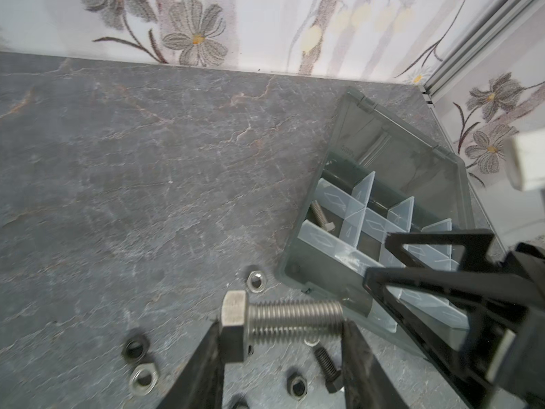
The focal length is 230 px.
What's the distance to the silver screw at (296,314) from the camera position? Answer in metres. 0.091 metres.
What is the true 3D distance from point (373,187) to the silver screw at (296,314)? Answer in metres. 0.321 metres.
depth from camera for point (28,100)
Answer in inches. 11.7 inches.
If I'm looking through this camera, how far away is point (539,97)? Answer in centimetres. 42.5 centimetres.
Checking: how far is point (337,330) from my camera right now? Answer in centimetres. 8.9 centimetres.
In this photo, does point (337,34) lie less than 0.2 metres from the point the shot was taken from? No.
